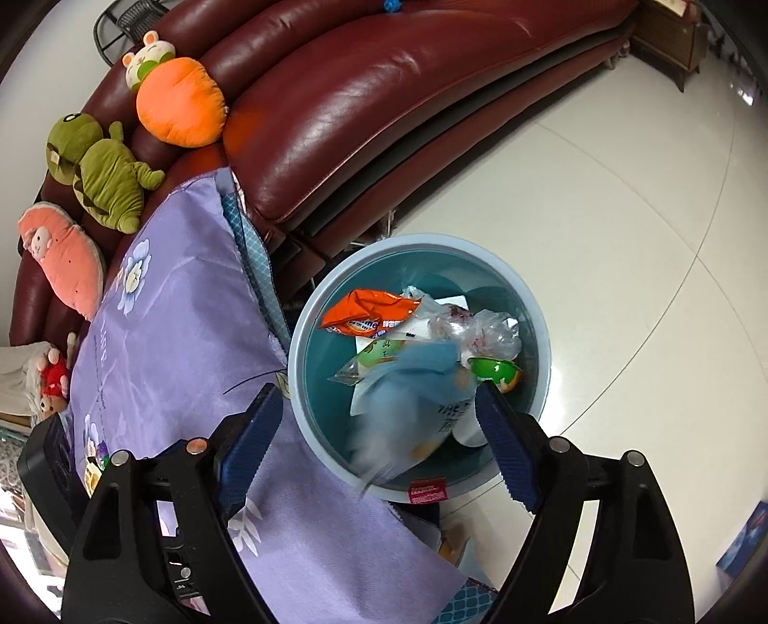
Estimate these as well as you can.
farther one between the orange snack wrapper at (x=366, y=315) and the dark red leather sofa at (x=384, y=86)	the dark red leather sofa
greater camera distance (the purple flowered cloth at (x=182, y=327), the round teal trash bin at (x=539, y=327))	the purple flowered cloth
the orange snack wrapper at (x=366, y=315) long side	7.9 cm
